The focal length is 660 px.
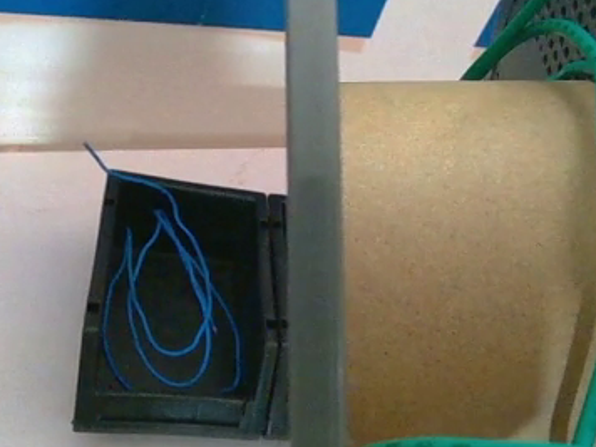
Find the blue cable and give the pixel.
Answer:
(205, 303)

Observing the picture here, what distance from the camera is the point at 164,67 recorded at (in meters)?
0.575

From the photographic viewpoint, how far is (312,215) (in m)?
0.053

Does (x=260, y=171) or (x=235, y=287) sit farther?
(x=260, y=171)

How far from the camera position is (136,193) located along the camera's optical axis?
482 millimetres

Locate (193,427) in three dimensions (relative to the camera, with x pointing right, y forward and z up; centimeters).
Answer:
(-6.7, 41.9, -13.2)

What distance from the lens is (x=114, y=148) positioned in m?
0.618

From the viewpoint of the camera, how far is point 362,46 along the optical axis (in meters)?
0.631

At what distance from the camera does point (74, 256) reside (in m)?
0.518

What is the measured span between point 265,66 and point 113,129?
0.151m

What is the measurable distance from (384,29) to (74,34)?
0.277m

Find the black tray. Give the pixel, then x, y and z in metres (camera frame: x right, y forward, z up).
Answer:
[173, 417], at (-0.080, 0.417, -0.124)

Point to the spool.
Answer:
(466, 240)

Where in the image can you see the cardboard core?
(474, 273)

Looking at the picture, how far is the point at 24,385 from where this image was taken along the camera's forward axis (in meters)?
0.437

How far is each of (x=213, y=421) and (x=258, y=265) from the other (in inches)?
4.40

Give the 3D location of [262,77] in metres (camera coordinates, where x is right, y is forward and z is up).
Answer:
(-0.033, 0.620, 0.135)

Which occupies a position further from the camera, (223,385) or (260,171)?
(260,171)

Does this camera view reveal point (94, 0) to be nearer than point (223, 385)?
No

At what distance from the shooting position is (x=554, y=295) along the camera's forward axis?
4.38 inches

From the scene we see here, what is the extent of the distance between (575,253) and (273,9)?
49.7 centimetres
